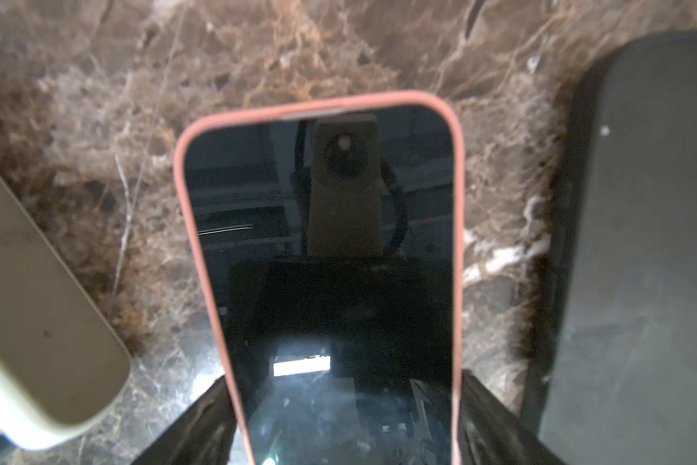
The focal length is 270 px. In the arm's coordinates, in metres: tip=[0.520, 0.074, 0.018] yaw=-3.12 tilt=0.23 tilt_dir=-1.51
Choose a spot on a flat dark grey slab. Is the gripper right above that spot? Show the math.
Flat dark grey slab: pixel (643, 246)
Where the gripper would land: (342, 386)
Offset right in the picture: about 0.098 m
Offset up in the picture: about 0.048 m
Picture right, in the arm's axes = (cos(yaw), sin(yaw)) = (cos(-3.12), sin(-3.12)) = (-1.000, -0.022)
Picture up, in the arm's axes = (-sin(yaw), cos(yaw)) = (0.022, -1.000)
Move = offset right * picture right + offset up * picture up = 0.098 * (-1.000, -0.022) + 0.048 * (0.022, -1.000) = (-0.097, -0.050) m
Target = tip + move = (0.520, 0.074) + (-0.097, -0.050) = (0.423, 0.024) m
Distance to move = sqrt((-0.097)^2 + (-0.050)^2) = 0.109 m
Lined up (within 0.02 m)? 0.109 >= 0.02, so no
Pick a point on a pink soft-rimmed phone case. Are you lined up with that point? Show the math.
Pink soft-rimmed phone case: pixel (459, 246)
Where the gripper would land: (342, 386)
Offset right in the picture: about 0.034 m
Offset up in the picture: about 0.050 m
Picture right, in the arm's axes = (cos(yaw), sin(yaw)) = (cos(-3.12), sin(-3.12)) = (-1.000, -0.022)
Picture up, in the arm's axes = (-sin(yaw), cos(yaw)) = (0.022, -1.000)
Move = offset right * picture right + offset up * picture up = 0.034 * (-1.000, -0.022) + 0.050 * (0.022, -1.000) = (-0.033, -0.051) m
Target = tip + move = (0.520, 0.074) + (-0.033, -0.051) = (0.487, 0.023) m
Distance to move = sqrt((-0.033)^2 + (-0.051)^2) = 0.061 m
Lined up (within 0.02 m)? 0.061 >= 0.02, so no
